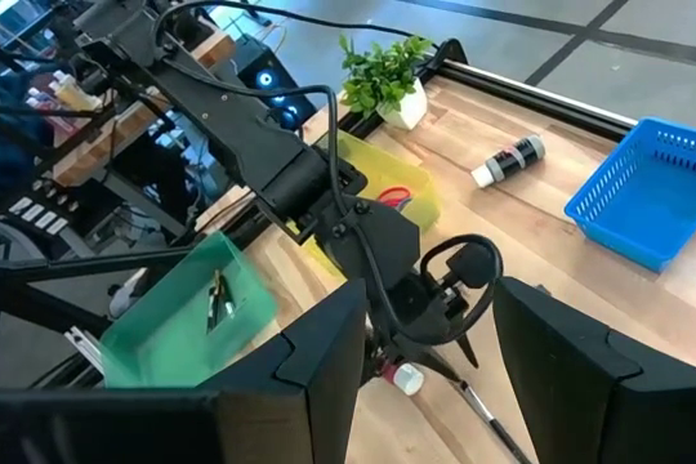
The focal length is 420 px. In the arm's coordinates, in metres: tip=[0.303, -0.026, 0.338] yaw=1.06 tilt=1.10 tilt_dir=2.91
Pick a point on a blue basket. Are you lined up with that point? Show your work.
Blue basket: pixel (639, 206)
Where the gripper would land if it went straight down: below the picture
Error right in the picture ~ 0.110 m
Error up in the picture ~ 0.260 m
Picture right, in the arm's axes = (cos(yaw), sin(yaw)) = (cos(1.06), sin(1.06)) = (0.489, 0.872)
Picture up, in the arm's axes = (-sin(yaw), cos(yaw)) = (-0.872, 0.489)
Move = error right * picture right + error up * picture up = 0.110 * (0.489, 0.872) + 0.260 * (-0.872, 0.489) = (-0.173, 0.223) m
Goal = tip + move = (0.303, -0.026) + (-0.173, 0.223) = (0.130, 0.197) m
Length of the move = sqrt((-0.173)**2 + 0.223**2) = 0.282 m
Lined up (within 0.02 m)? 0.282 >= 0.02, so no
